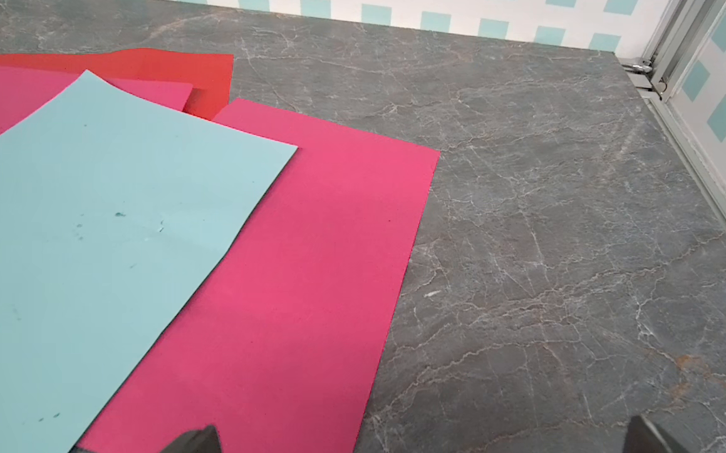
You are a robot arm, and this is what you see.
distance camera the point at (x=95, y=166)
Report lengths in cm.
Around 26 centimetres.
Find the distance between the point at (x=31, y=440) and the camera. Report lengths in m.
I'd say 0.17 metres.
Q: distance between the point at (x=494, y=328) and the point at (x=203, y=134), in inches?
Approximately 8 inches.
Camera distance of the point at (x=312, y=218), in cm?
Around 24 centimetres.
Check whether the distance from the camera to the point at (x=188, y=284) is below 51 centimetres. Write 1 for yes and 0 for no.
1
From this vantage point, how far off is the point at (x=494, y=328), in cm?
It's about 20 centimetres away.
